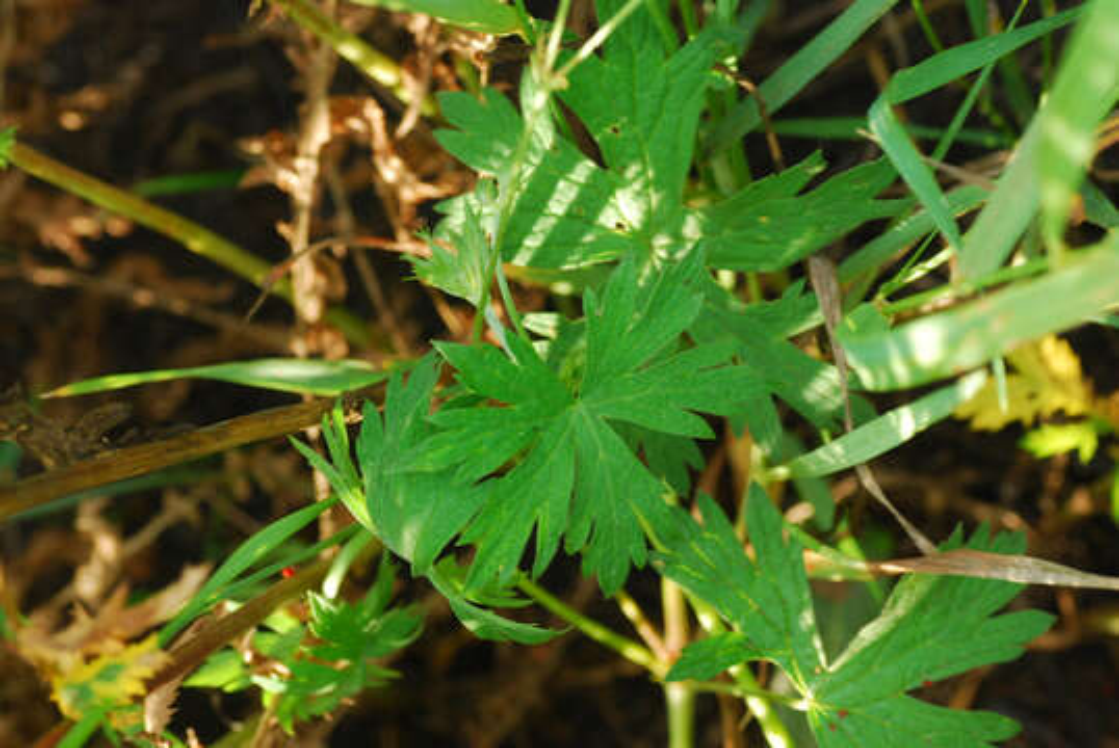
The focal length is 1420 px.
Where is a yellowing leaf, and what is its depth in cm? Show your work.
Pixel: (1032, 387)
Edge pixels: (957, 416), (1078, 366)
Size in pixels = sqrt((1078 - 957)^2 + (416 - 366)^2) = 131 px
True size ≈ 3.3 cm
Distance from the camera = focal length * true size / size in pixels = 1420 * 3.3 / 131 = 35.8 cm
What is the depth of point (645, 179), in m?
0.298
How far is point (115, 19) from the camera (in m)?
0.471
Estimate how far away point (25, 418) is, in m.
0.300
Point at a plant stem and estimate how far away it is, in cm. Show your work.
Pixel: (595, 630)
Edge pixels: (518, 582), (666, 672)
Size in pixels = sqrt((666 - 518)^2 + (672 - 582)^2) = 173 px
True size ≈ 4.1 cm
Distance from the camera = focal length * true size / size in pixels = 1420 * 4.1 / 173 = 33.7 cm
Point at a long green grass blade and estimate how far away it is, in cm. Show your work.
Pixel: (246, 375)
Edge pixels: (42, 395), (387, 375)
Size in pixels = sqrt((387 - 42)^2 + (395 - 375)^2) = 346 px
True size ≈ 8.0 cm
Distance from the camera = focal length * true size / size in pixels = 1420 * 8.0 / 346 = 32.8 cm
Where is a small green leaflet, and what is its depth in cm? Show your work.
Pixel: (579, 429)
Edge pixels: (466, 582), (699, 300)
Size in pixels = sqrt((699 - 466)^2 + (582 - 300)^2) = 366 px
True size ≈ 7.1 cm
Distance from the camera = focal length * true size / size in pixels = 1420 * 7.1 / 366 = 27.5 cm
